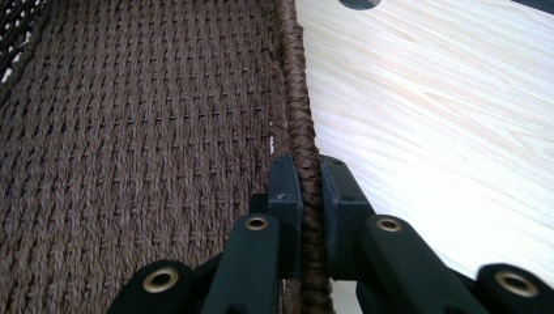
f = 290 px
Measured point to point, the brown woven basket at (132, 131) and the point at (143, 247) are 3.8 inches apart.
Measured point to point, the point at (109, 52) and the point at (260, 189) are 8.2 inches apart.
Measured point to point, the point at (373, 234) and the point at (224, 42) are 9.8 inches apart.
